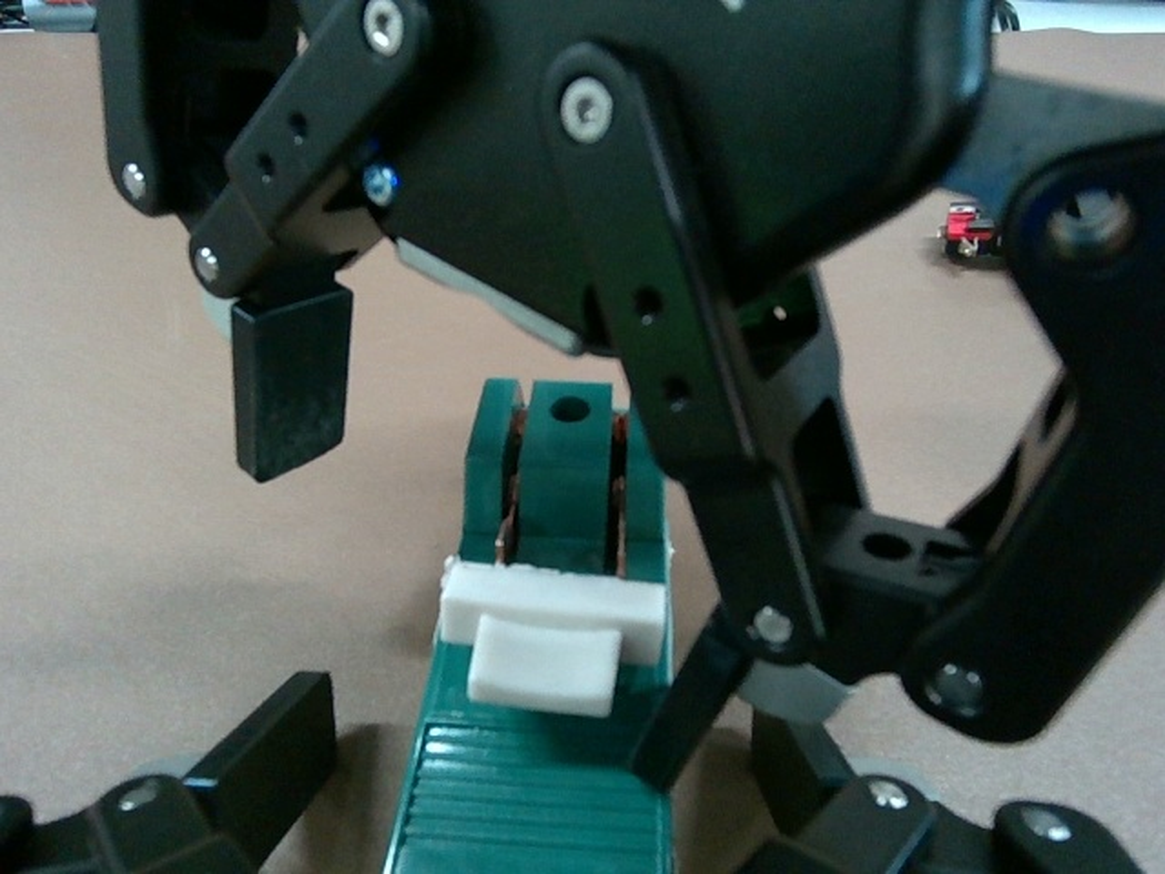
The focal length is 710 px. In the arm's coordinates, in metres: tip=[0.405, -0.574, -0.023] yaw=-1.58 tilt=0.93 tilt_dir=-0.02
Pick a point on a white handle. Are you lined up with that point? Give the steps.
White handle: pixel (550, 638)
Going straight down, the gripper lands at: (543, 711)
Error right in the image ≈ 0.004 m
Error up in the image ≈ -0.017 m (measured parallel to the ground, though from here the point appears above the landing spot)
Image right, in the arm's axes = (cos(yaw), sin(yaw)) = (cos(-1.58), sin(-1.58)) = (-0.009, -1.000)
Image up, in the arm's axes = (-sin(yaw), cos(yaw)) = (1.000, -0.009)
Move = error right × image right + error up × image up = 0.004 × (-0.009, -1.000) + (-0.017) × (1.000, -0.009) = (-0.017, -0.004) m
New position = tip + move = (0.405, -0.574) + (-0.017, -0.004) = (0.388, -0.578) m
Distance to move = √((-0.017)² + (-0.004)²) = 0.017 m
Lined up (within 0.02 m)? 0.017 < 0.02, so yes
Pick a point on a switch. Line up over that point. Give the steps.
Switch: pixel (537, 802)
Going straight down, the gripper lands at: (543, 711)
Error right in the image ≈ 0.002 m
Error up in the image ≈ -0.037 m
Image right, in the arm's axes = (cos(yaw), sin(yaw)) = (cos(-1.58), sin(-1.58)) = (-0.009, -1.000)
Image up, in the arm's axes = (-sin(yaw), cos(yaw)) = (1.000, -0.009)
Move = error right × image right + error up × image up = 0.002 × (-0.009, -1.000) + (-0.037) × (1.000, -0.009) = (-0.037, -0.002) m
New position = tip + move = (0.405, -0.574) + (-0.037, -0.002) = (0.368, -0.576) m
Distance to move = √((-0.037)² + (-0.002)²) = 0.037 m
Lined up already (within 0.02 m)? 0.037 ≥ 0.02, so no
